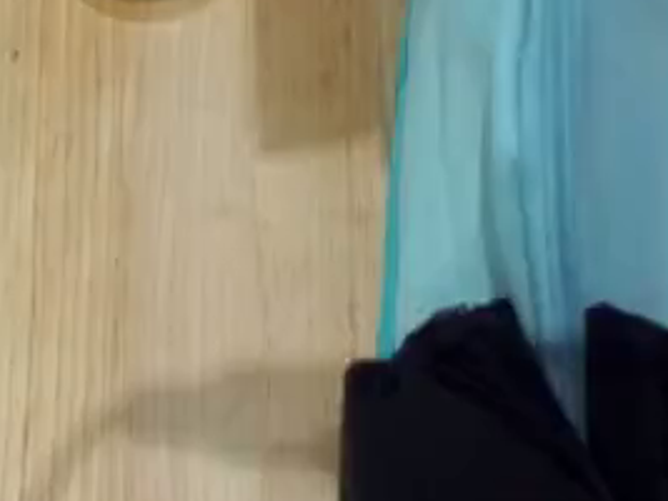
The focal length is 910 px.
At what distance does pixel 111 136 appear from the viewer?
1.026ft

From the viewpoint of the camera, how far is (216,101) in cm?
31.0

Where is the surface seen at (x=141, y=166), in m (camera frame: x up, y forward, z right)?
(0.028, 0.308, -0.065)

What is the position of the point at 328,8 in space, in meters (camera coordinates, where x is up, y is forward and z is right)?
(0.083, 0.314, -0.002)

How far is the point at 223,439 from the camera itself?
279 mm

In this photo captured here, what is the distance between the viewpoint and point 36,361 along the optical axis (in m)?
0.295

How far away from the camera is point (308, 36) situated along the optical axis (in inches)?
12.28

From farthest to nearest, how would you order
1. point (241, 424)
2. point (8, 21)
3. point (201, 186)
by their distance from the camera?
point (8, 21)
point (201, 186)
point (241, 424)

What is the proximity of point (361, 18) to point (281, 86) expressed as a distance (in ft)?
0.118

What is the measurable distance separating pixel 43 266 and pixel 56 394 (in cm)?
4.3

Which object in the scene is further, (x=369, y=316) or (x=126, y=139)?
(x=126, y=139)

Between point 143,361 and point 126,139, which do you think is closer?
point 143,361

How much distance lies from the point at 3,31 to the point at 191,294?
4.92 inches

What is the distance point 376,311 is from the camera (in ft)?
0.928

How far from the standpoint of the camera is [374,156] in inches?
11.68

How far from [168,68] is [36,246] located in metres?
0.076

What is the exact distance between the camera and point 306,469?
0.273 meters

